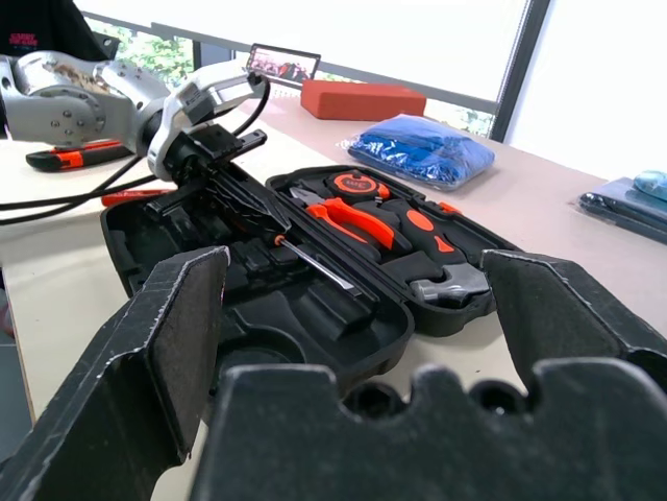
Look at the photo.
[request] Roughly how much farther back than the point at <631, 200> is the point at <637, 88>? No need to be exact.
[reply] Around 21 cm, I think.
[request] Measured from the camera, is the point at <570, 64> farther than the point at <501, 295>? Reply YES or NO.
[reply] YES.
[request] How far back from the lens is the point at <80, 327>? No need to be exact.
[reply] About 26 cm from the camera.
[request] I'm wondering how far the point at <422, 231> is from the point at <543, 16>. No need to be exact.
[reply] Roughly 72 cm in a straight line.
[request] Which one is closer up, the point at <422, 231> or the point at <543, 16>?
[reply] the point at <422, 231>
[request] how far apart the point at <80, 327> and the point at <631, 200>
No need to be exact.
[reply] The distance is about 61 cm.
